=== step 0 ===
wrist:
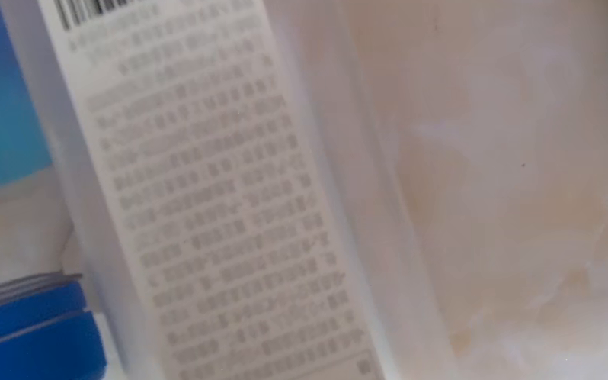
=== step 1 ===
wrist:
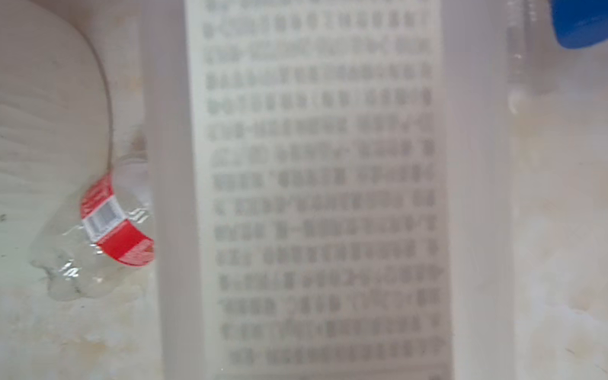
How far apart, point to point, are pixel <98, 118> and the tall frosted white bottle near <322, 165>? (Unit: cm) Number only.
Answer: 39.2
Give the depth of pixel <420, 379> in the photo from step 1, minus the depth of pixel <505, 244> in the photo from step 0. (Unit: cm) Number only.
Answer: -7.0
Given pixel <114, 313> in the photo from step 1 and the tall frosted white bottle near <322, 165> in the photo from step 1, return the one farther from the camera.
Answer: pixel <114, 313> in the photo from step 1
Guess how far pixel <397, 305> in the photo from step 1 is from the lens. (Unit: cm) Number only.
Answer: 6.4
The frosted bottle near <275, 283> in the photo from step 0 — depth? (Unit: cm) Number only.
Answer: 8.0
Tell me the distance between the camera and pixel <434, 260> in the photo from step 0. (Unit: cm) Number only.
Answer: 13.5
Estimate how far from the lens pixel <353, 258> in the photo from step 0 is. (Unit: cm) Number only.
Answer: 8.1
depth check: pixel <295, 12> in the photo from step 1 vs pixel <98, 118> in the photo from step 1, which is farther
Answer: pixel <98, 118> in the photo from step 1
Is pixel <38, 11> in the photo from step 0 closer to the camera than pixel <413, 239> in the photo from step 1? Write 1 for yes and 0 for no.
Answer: 0
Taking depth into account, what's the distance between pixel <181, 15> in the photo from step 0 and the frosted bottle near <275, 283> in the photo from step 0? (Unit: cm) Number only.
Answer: 4.1
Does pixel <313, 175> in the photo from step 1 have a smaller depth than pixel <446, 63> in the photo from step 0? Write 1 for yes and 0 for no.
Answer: 1
